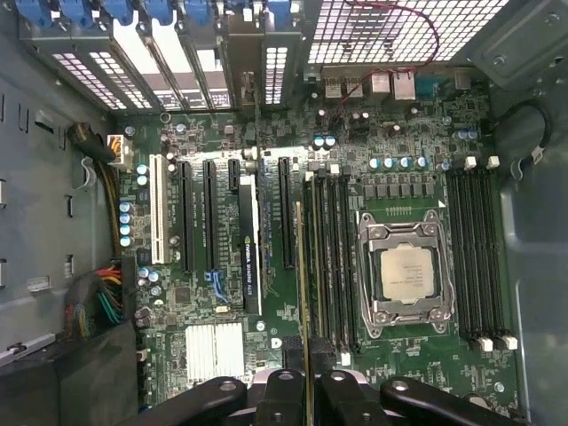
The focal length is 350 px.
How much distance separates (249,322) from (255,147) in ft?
0.467

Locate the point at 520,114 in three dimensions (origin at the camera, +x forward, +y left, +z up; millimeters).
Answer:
(273, -187, 81)

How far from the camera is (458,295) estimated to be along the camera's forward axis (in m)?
0.293

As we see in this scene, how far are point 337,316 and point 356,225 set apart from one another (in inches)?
2.97

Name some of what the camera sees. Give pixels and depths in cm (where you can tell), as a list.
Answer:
- stick (304, 292)
- CPU socket (406, 276): 28.6 cm
- green motherboard (266, 347): 28.4 cm

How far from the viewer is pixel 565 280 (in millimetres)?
243

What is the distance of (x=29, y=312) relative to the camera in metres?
0.182

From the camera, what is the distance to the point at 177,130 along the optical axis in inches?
11.49

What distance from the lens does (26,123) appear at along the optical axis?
0.187 meters

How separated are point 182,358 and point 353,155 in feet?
0.709

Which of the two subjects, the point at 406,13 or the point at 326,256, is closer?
the point at 406,13

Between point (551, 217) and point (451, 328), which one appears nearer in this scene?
point (551, 217)

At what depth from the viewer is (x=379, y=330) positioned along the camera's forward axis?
286 millimetres

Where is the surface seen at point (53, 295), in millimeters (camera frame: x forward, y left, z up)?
(204, 134, -45)

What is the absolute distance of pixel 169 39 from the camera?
0.632 ft

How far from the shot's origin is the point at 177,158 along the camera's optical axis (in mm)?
289

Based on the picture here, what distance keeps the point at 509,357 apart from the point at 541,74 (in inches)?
8.75
